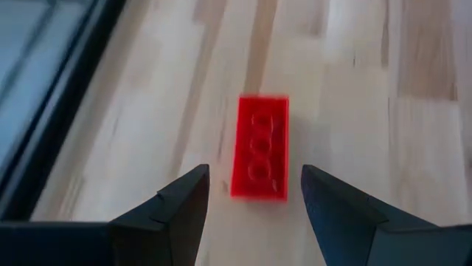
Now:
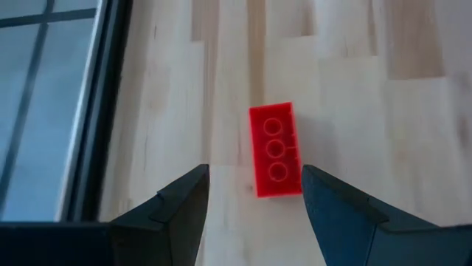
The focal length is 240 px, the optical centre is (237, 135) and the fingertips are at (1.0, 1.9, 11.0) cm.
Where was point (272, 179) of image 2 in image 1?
[251, 178]
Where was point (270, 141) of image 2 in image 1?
[256, 136]
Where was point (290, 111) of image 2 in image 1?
[285, 107]
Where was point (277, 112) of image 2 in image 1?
[270, 106]
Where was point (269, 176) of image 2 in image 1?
[248, 175]
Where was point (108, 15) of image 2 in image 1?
out of view
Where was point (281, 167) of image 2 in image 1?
[264, 166]
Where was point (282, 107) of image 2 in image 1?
[277, 101]
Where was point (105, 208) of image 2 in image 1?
[51, 185]
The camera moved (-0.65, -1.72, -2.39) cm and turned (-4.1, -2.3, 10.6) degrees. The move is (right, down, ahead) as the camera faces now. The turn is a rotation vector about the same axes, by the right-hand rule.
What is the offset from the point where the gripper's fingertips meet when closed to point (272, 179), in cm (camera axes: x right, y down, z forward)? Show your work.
Match in image 1: (251, 178)
Lens distortion: small
Without the rotation = (251, 178) rotated by (4.1, 2.3, -10.6) degrees = (267, 157)
Parallax in y = 157 - 179 = -22 px
Pixels from centre = 157 - 135 = 22 px
Depth = (focal length · move down - pixels from centre · move ahead) / parallax = (240 · (-1.72) - 22 · (-2.39)) / (-22) = (-412.8 - (-52.58)) / (-22) = -360.22 / (-22) = 16.4 cm
Right of the camera = (x - centre x) · depth / focal length = (272 - 237) · 16.4 / 240 = 2.4 cm
Down from the camera = (y - centre y) · depth / focal length = (179 - 135) · 16.4 / 240 = 3.0 cm
From the fingertips = (right, down, depth) - fingertips = (2.4, 3.0, 16.4) - (1.0, 1.9, 11.0) = (1.4, 1.1, 5.4) cm
If I closed now, would that point be between the fingertips? no
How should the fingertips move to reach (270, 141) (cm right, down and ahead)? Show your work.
Match in image 1: (256, 136)
Lens distortion: small
Without the rotation = (256, 136) rotated by (4.1, 2.3, -10.6) degrees = (264, 114)
Parallax in y = 114 - 141 = -27 px
Pixels from centre = 114 - 135 = -21 px
Depth = (focal length · move down - pixels from centre · move ahead) / parallax = (240 · (-1.72) - (-21) · (-2.39)) / (-27) = (-412.8 - 50.19) / (-27) = -462.99 / (-27) = 17.1 cm
Right of the camera = (x - centre x) · depth / focal length = (270 - 237) · 17.1 / 240 = 2.4 cm
Down from the camera = (y - centre y) · depth / focal length = (141 - 135) · 17.1 / 240 = 0.4 cm
From the fingertips = (right, down, depth) - fingertips = (2.4, 0.4, 17.1) - (1.0, 1.9, 11.0) = (1.4, -1.5, 6.1) cm
If I closed now, would that point be between the fingertips? no
